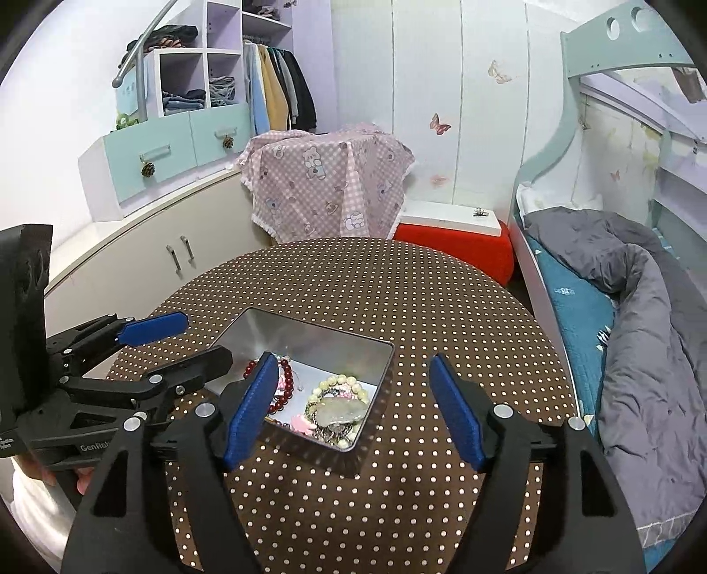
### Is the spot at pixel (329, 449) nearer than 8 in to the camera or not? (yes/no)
Yes

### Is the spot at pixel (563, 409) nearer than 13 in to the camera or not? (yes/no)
Yes

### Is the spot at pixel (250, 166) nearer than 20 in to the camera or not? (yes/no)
No

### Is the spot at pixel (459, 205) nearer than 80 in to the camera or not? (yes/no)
Yes

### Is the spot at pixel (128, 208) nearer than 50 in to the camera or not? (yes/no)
Yes

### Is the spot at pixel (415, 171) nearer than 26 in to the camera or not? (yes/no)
No

